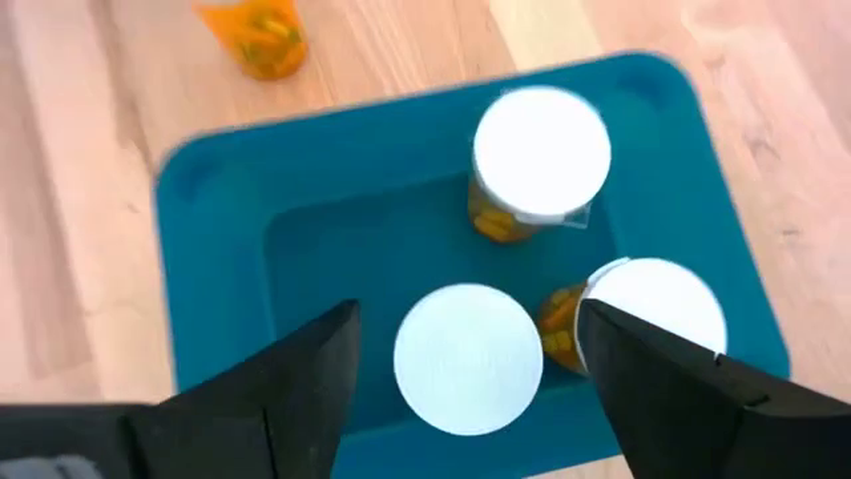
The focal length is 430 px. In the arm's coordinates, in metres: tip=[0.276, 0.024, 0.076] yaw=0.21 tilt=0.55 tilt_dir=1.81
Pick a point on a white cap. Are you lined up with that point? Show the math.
White cap: pixel (468, 354)
Where the gripper would land: (463, 316)
Offset right in the image: about 0.002 m
Offset up in the image: about -0.012 m
Image right, in the arm's axes = (cos(yaw), sin(yaw)) = (cos(0.21), sin(0.21)) = (0.978, 0.208)
Image up, in the arm's axes = (-sin(yaw), cos(yaw)) = (-0.208, 0.978)
Move = offset right * image right + offset up * image up = 0.002 * (0.978, 0.208) + (-0.012) * (-0.208, 0.978) = (0.004, -0.011) m
Goal = tip + move = (0.276, 0.024) + (0.004, -0.011) = (0.280, 0.013) m
Distance to move = sqrt(0.004^2 + (-0.011)^2) = 0.012 m
Lined up (within 0.02 m)? 0.012 < 0.02, so yes
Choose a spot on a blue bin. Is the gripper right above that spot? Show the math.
Blue bin: pixel (311, 205)
Where the gripper would land: (463, 316)
Offset right in the image: about -0.067 m
Offset up in the image: about 0.052 m
Image right, in the arm's axes = (cos(yaw), sin(yaw)) = (cos(0.21), sin(0.21)) = (0.978, 0.208)
Image up, in the arm's axes = (-sin(yaw), cos(yaw)) = (-0.208, 0.978)
Move = offset right * image right + offset up * image up = -0.067 * (0.978, 0.208) + 0.052 * (-0.208, 0.978) = (-0.076, 0.037) m
Goal = tip + move = (0.276, 0.024) + (-0.076, 0.037) = (0.200, 0.061) m
Distance to move = sqrt((-0.076)^2 + 0.037^2) = 0.085 m
Lined up (within 0.02 m)? 0.085 >= 0.02, so no
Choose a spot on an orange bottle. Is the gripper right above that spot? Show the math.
Orange bottle: pixel (255, 25)
Where the gripper would land: (463, 316)
Offset right in the image: about -0.083 m
Offset up in the image: about 0.119 m
Image right, in the arm's axes = (cos(yaw), sin(yaw)) = (cos(0.21), sin(0.21)) = (0.978, 0.208)
Image up, in the arm's axes = (-sin(yaw), cos(yaw)) = (-0.208, 0.978)
Move = offset right * image right + offset up * image up = -0.083 * (0.978, 0.208) + 0.119 * (-0.208, 0.978) = (-0.106, 0.099) m
Goal = tip + move = (0.276, 0.024) + (-0.106, 0.099) = (0.170, 0.123) m
Distance to move = sqrt((-0.106)^2 + 0.099^2) = 0.145 m
Lined up (within 0.02 m)? 0.145 >= 0.02, so no
